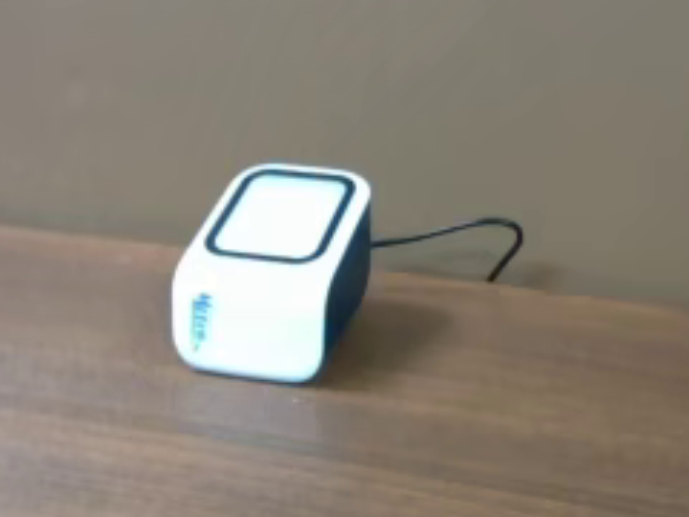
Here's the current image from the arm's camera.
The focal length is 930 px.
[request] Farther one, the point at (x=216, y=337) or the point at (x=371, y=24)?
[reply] The point at (x=371, y=24)
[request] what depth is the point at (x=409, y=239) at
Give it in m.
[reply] ~0.674 meters
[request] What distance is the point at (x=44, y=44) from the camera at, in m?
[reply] ~0.720 meters
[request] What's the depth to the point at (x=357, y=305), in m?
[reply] ~0.572 meters
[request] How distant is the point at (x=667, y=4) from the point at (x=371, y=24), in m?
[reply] ~0.192 meters
